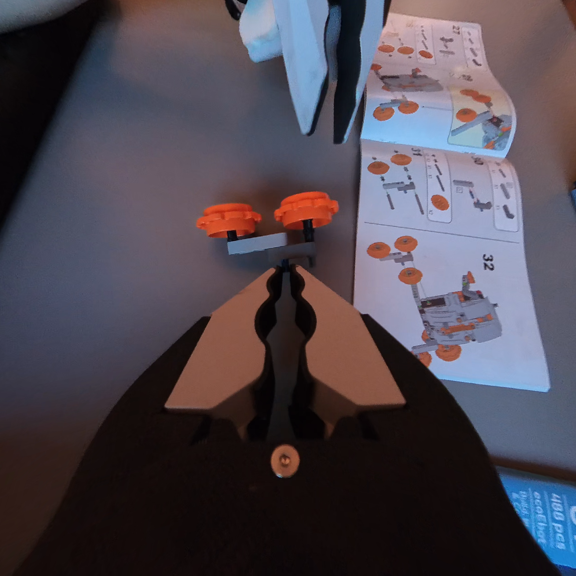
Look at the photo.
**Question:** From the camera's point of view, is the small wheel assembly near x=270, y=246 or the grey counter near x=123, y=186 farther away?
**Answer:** grey counter

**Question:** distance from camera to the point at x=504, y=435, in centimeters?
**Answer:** 14.3

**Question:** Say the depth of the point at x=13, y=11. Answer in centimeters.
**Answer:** 17.8

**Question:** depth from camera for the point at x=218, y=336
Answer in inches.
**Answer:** 3.4

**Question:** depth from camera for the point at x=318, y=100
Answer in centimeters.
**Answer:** 13.0

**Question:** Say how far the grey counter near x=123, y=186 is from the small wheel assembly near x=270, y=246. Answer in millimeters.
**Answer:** 127

